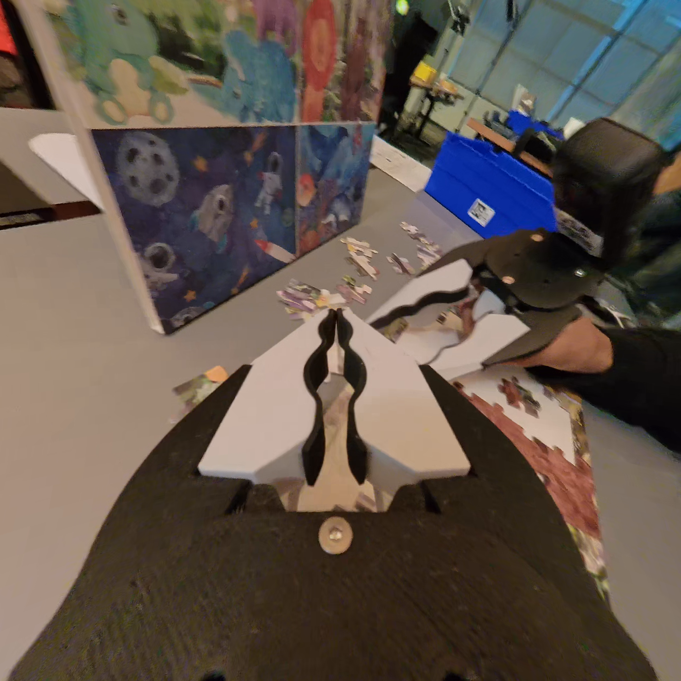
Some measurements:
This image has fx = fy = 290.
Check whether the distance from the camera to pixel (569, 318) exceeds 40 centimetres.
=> no
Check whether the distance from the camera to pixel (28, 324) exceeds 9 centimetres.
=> yes
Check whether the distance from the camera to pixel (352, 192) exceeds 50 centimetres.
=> no
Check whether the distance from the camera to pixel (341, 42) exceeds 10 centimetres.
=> yes
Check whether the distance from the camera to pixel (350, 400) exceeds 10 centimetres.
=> yes
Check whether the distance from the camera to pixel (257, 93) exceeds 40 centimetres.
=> no
